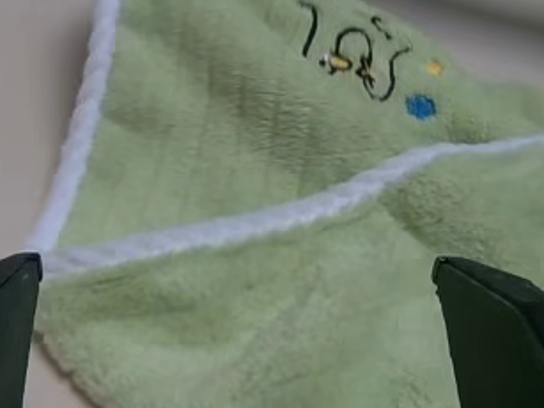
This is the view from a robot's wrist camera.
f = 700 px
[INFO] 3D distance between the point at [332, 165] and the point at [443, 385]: 8.7 cm
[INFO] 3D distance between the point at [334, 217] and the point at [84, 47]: 15.7 cm
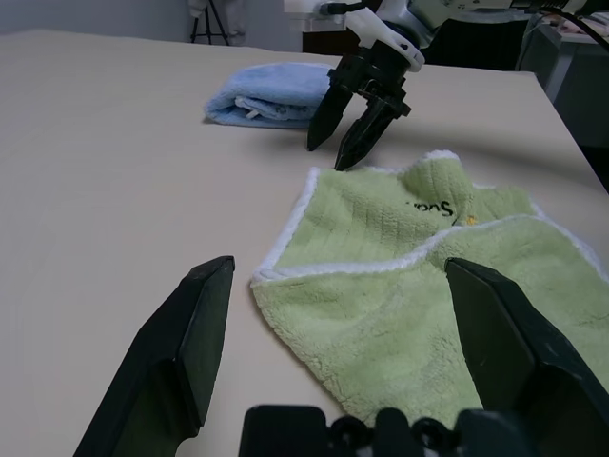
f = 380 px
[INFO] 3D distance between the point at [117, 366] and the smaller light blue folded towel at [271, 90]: 32.7 cm
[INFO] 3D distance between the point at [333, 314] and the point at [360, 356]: 3.1 cm
